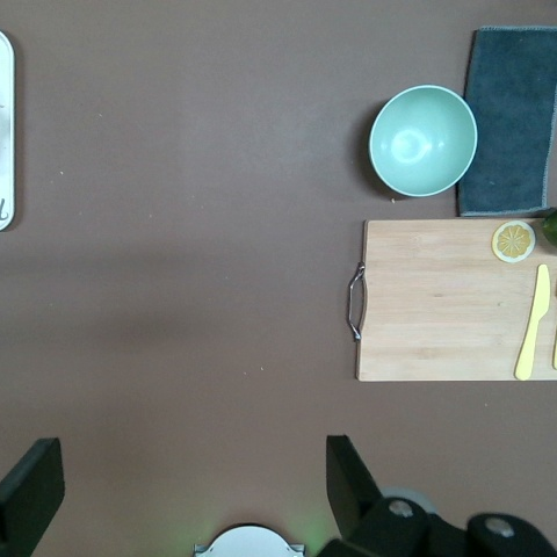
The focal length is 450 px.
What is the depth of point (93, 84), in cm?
59.2
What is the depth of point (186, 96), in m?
0.59
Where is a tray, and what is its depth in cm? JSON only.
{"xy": [448, 306], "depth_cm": 63.9}
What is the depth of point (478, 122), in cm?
59.5
